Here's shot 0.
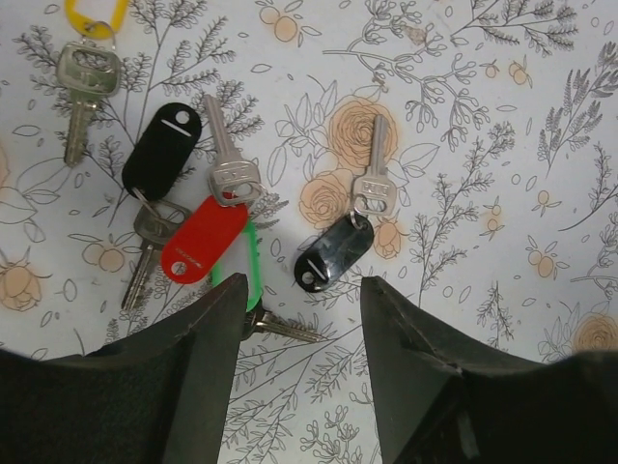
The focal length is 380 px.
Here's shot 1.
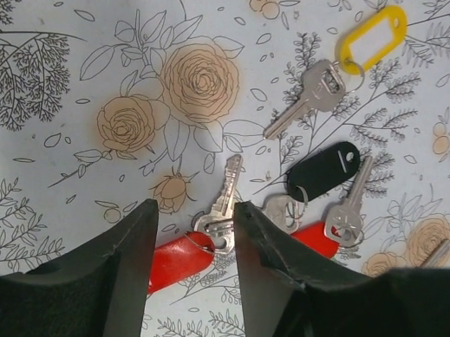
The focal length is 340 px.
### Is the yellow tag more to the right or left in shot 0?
left

